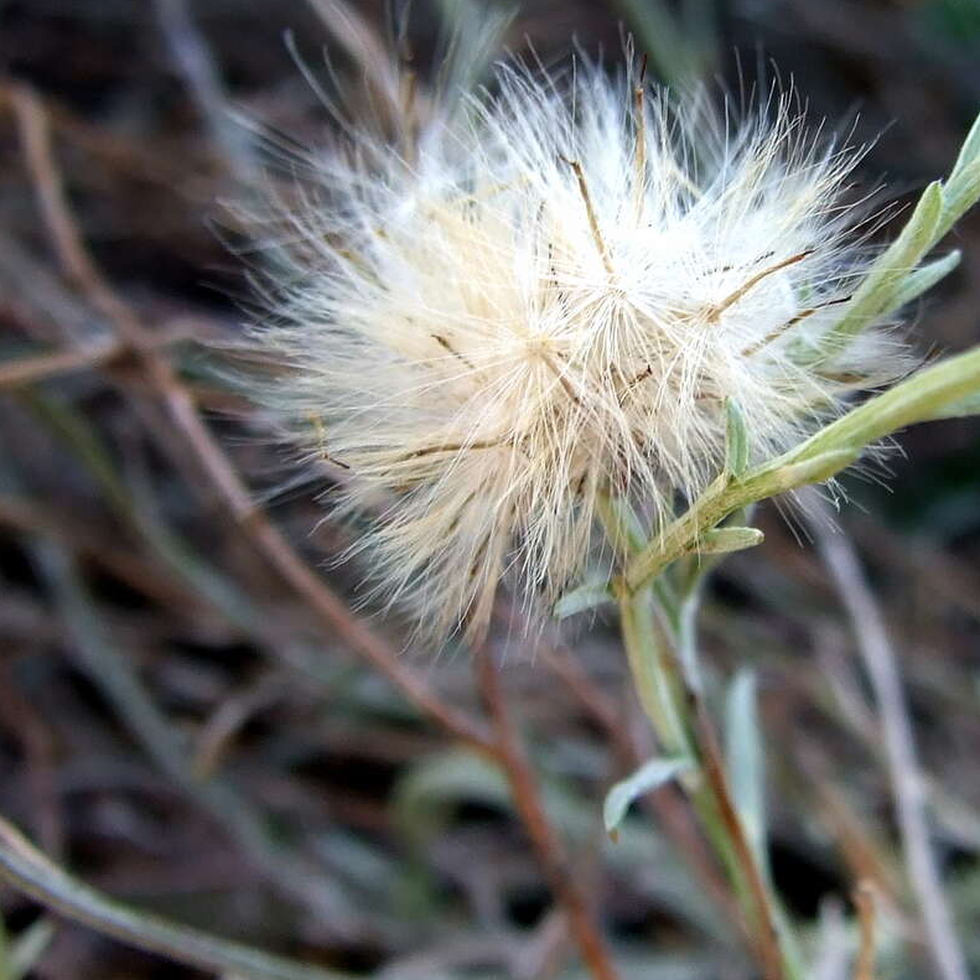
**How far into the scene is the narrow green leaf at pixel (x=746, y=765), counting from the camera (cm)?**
10.2 centimeters.

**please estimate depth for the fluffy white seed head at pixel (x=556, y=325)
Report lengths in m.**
0.092 meters.

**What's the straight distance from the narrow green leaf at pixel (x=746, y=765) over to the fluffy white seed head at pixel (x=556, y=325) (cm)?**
2.2 centimeters.

